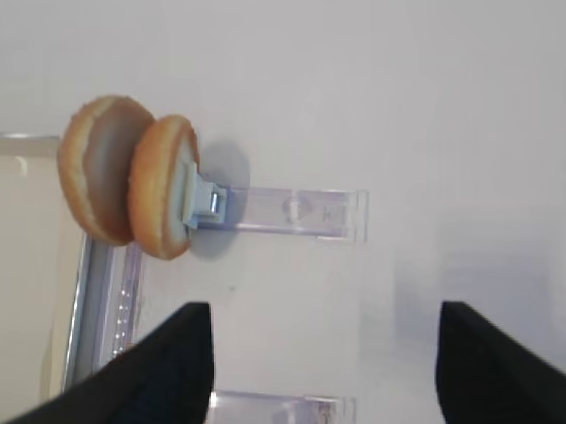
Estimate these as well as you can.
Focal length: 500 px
sideways + vertical offset from gripper axis to the bun @ (104, 133)
Report lengths in inches. No need to be exact.
Answer:
Left by 5in, up by 1in.
Along the line the hand is pointing, how far ahead of the fingertips does the bun @ (104, 133) lie? Report lengths in inches. No need to be exact.
Answer:
7in.
